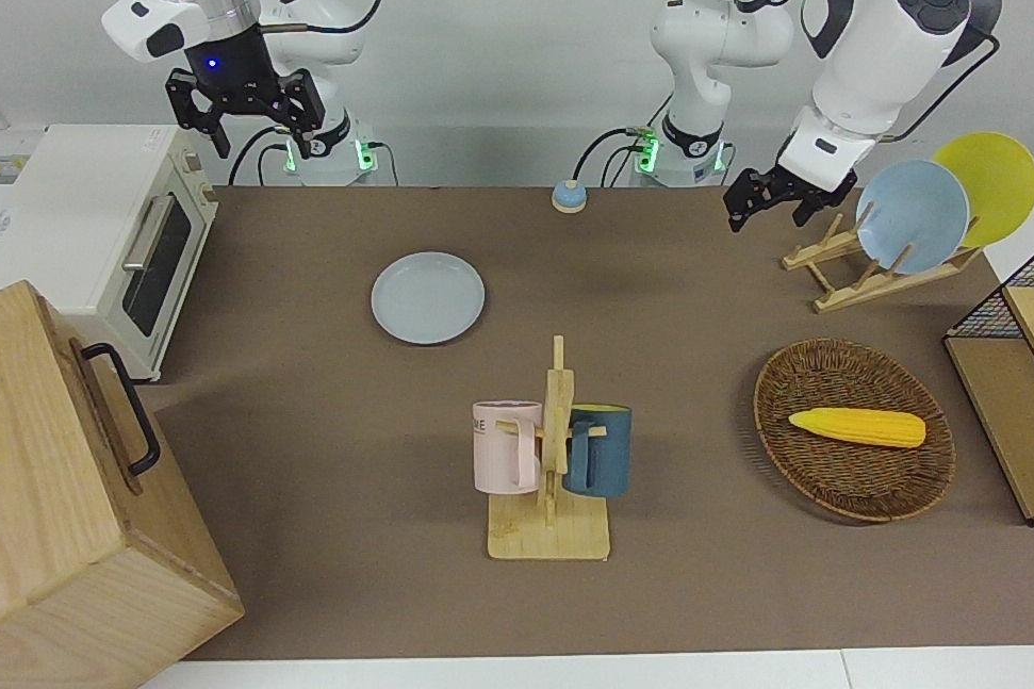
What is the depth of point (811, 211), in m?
0.839
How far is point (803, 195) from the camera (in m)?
0.802
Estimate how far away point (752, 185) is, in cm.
76.4
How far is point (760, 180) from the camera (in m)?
0.769
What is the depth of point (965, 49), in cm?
65.8
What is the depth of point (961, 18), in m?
0.565
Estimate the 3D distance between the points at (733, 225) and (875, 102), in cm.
24.1
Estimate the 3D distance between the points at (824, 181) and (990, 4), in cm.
22.2
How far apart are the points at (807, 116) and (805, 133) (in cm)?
2.1
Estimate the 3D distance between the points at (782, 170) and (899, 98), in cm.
15.1
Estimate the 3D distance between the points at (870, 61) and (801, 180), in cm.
16.4
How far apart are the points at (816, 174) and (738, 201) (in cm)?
13.0
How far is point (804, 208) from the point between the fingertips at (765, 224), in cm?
5.2
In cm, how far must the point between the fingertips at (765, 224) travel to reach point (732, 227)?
5.5
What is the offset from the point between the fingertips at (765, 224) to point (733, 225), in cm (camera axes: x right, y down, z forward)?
-5.1, 0.5, -2.6
